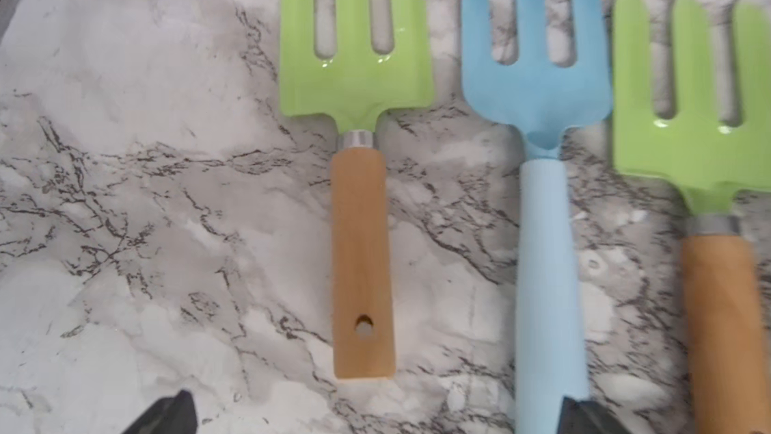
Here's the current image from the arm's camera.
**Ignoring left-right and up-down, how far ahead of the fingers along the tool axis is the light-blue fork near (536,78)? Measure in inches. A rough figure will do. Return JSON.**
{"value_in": 5}

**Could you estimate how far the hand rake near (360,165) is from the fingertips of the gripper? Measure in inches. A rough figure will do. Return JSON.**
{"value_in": 4}

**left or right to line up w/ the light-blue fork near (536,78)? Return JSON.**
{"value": "right"}

